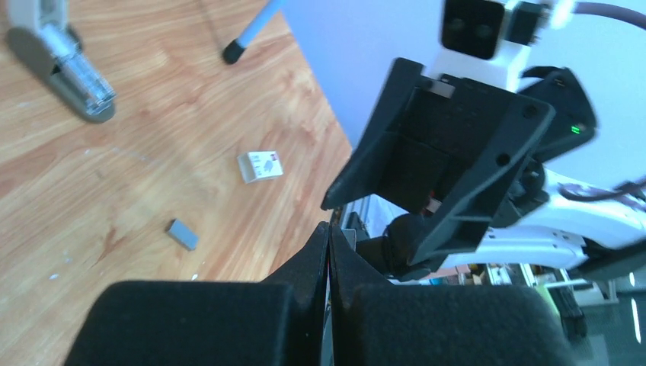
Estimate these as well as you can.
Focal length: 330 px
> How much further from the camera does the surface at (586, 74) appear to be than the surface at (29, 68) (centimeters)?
36.7 centimetres
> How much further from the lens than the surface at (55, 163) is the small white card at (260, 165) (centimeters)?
16.4 centimetres
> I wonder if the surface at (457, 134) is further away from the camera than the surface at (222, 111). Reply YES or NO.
NO
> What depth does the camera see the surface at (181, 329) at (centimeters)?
3.1 centimetres
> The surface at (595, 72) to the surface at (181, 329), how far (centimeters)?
74.4 centimetres
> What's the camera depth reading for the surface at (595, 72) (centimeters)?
56.2 centimetres
